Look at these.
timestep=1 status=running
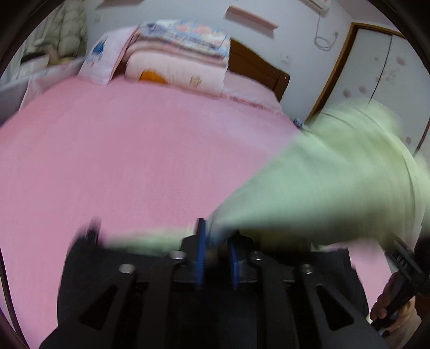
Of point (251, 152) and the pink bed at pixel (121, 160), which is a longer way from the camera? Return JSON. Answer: {"value": "point (251, 152)"}
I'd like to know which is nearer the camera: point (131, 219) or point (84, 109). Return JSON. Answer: {"value": "point (131, 219)"}
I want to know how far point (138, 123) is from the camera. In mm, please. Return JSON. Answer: {"value_mm": 424}
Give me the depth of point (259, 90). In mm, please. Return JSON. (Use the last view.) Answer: {"value_mm": 1203}
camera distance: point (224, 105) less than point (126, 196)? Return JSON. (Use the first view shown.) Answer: {"value": false}
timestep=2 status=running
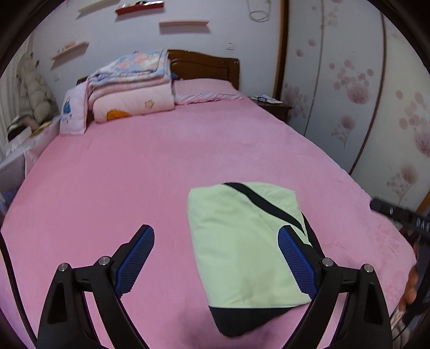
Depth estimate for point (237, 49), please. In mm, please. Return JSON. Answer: {"value_mm": 1377}
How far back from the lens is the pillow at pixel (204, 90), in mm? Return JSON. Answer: {"value_mm": 1270}
